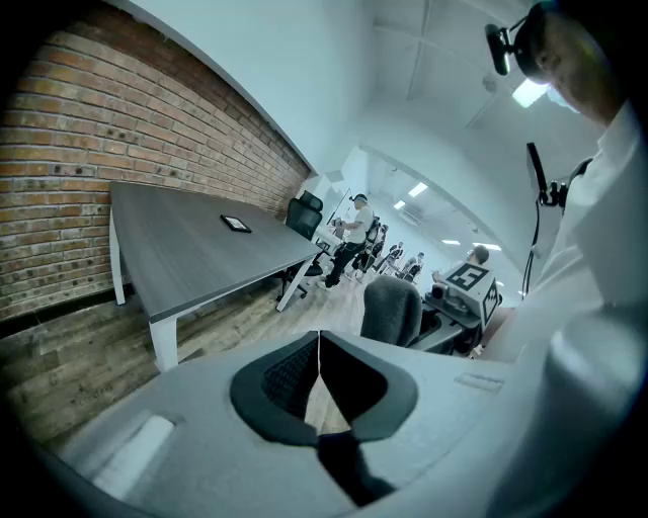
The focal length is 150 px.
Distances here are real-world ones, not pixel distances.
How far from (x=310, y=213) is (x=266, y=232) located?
1088 millimetres

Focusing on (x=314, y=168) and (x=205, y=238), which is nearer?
(x=205, y=238)

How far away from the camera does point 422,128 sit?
1.520 m

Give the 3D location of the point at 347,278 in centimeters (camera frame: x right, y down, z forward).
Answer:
(62.2, 53.7, 378.1)

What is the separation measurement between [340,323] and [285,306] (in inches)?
32.24

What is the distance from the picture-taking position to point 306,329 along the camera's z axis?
1528mm

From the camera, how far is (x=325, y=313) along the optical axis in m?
1.985

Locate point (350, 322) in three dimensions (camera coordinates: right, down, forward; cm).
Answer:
(41.0, 95.9, 213.5)

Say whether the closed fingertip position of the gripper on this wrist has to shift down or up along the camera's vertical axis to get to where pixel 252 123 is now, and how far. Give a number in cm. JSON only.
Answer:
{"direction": "up", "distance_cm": 101.1}

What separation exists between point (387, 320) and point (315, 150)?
5.999 ft

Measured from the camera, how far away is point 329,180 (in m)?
2.181

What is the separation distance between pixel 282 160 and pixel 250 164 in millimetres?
411

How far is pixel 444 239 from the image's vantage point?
4028mm

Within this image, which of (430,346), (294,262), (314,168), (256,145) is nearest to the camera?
(430,346)

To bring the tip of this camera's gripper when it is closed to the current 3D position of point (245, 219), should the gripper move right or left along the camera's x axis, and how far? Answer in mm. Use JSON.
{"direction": "left", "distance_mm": 517}

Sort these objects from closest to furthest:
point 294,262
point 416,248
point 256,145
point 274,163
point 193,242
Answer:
1. point 193,242
2. point 294,262
3. point 256,145
4. point 274,163
5. point 416,248

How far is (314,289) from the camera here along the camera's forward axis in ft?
7.760

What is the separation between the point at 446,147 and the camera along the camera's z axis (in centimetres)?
150.2

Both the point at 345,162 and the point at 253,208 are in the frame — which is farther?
the point at 345,162

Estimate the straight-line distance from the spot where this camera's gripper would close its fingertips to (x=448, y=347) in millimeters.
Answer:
155

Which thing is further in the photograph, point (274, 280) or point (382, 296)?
point (274, 280)

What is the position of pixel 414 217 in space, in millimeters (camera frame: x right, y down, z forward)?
(2858, -1264, 4279)

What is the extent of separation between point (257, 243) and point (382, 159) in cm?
219.4

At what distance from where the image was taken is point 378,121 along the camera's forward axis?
165.7 centimetres

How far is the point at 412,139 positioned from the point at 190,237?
255.3cm

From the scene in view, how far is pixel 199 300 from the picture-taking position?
0.964ft

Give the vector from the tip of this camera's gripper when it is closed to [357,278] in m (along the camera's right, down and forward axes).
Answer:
(0.938, 0.527, 3.946)
